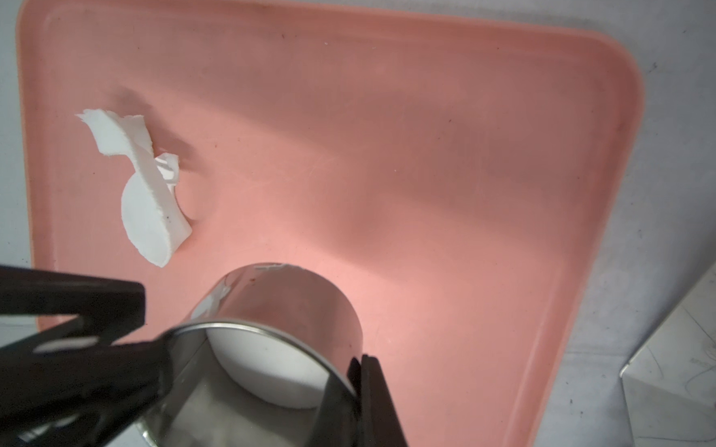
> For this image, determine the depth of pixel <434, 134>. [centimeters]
about 15.9 cm
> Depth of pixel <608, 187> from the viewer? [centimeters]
about 14.6 cm
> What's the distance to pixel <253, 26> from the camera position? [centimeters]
about 16.8 cm
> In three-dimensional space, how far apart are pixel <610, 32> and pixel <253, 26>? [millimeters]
about 197 mm
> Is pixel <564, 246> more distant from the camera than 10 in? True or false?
false
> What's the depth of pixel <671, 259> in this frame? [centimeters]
about 14.7 cm
